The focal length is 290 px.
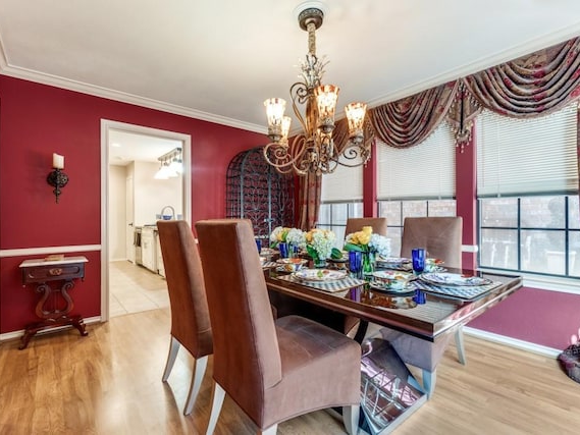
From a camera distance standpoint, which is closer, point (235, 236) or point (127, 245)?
point (235, 236)

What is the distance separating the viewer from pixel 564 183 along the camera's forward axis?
226 centimetres

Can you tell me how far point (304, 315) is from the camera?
95.6 inches

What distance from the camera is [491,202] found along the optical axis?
270 centimetres

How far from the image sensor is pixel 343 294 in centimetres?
131

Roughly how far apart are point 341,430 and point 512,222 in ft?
7.43

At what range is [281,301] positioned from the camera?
7.99ft

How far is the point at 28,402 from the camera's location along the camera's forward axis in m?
1.75

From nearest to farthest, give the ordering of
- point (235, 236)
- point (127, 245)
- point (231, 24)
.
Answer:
point (235, 236)
point (231, 24)
point (127, 245)

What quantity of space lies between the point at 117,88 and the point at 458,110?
3.44 metres

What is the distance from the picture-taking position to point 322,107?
192 cm

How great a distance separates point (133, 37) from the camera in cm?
223

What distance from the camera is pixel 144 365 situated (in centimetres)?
221

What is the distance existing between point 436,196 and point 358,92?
4.62ft

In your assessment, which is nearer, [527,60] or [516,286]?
[516,286]

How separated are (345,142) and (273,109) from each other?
6.11 ft

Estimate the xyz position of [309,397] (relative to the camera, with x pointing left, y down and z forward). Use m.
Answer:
(-0.08, 0.77, 1.25)

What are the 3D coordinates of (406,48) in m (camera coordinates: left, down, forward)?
(-0.95, -1.38, 2.40)

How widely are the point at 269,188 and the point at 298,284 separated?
2919mm

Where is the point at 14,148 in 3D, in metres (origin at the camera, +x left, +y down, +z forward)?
(2.53, -0.64, 2.69)

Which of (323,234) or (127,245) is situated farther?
(127,245)

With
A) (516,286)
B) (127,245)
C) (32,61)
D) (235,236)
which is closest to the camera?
(235,236)

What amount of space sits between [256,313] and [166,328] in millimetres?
2257
